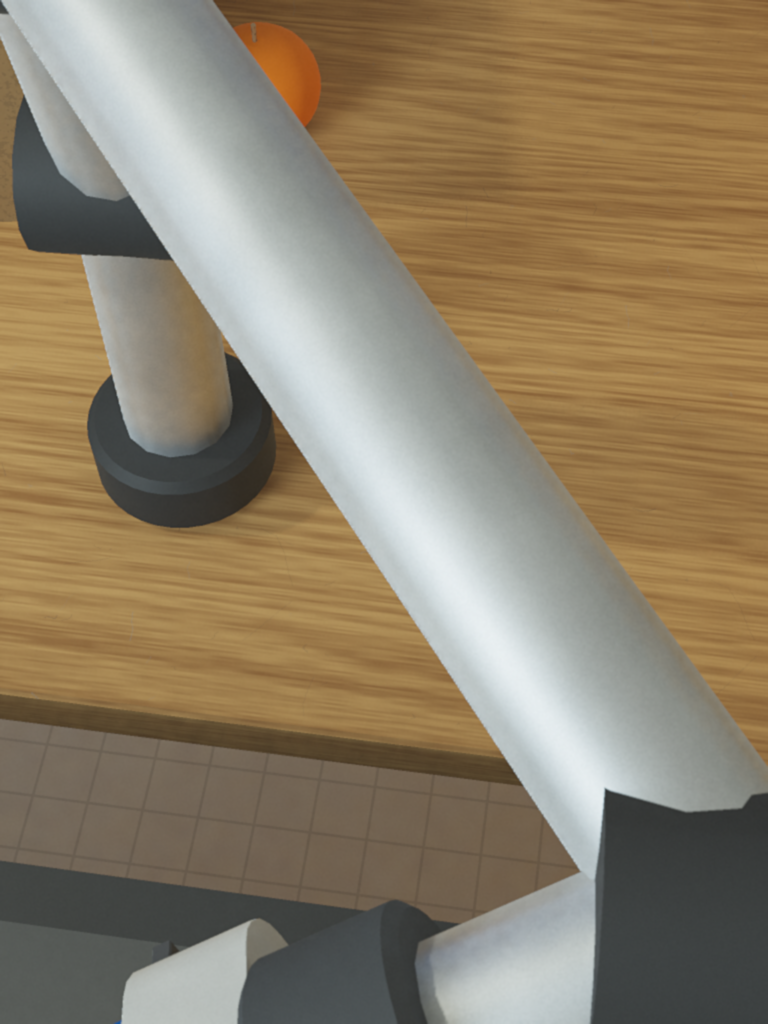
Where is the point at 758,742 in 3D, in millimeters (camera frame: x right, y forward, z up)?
(154, 678, -95)

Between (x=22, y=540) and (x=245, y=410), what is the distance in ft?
0.381

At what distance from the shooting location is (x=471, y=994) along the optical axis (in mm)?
358

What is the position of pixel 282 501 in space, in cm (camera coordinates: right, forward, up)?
(-4.6, 74.7, 0.5)

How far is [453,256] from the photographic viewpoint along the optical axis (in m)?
0.825

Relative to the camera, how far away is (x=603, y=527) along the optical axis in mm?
736

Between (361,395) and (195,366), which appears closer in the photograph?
(361,395)

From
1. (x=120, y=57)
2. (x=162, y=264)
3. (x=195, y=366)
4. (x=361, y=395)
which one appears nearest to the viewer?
(x=361, y=395)

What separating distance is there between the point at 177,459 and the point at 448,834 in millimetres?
724

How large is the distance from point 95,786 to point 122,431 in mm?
731

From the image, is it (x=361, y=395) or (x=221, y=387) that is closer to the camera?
(x=361, y=395)

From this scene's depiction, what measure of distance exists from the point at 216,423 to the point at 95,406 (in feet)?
0.198

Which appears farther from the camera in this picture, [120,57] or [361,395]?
[120,57]

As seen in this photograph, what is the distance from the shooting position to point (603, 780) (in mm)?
357

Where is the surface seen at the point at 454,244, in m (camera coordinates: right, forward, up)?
(0.035, 0.829, 0.135)

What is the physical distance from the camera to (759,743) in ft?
2.225

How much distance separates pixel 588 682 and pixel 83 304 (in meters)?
0.509

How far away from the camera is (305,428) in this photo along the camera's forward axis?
402mm

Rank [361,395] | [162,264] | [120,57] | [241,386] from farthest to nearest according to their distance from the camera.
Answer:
[241,386] → [162,264] → [120,57] → [361,395]

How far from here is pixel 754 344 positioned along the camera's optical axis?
0.791 meters

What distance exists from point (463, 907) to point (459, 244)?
26.70 inches

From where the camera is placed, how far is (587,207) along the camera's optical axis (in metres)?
0.841

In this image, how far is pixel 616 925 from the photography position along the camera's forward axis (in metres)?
0.338
